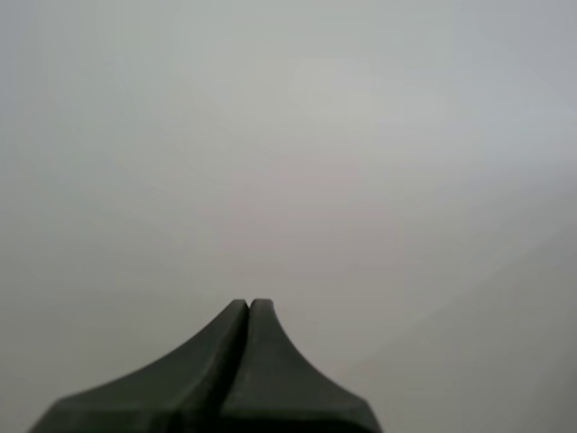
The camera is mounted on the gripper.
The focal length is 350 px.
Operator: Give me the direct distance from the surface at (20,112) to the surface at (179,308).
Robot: 225 millimeters
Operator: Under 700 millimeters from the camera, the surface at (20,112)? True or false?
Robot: true
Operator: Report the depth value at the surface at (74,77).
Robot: 304 millimeters
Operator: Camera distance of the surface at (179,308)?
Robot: 334 millimeters
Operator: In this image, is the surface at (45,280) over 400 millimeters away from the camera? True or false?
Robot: false
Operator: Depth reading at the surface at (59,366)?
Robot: 326 millimeters
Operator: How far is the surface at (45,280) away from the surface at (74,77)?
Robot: 186 millimeters
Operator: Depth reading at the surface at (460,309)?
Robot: 355 millimeters
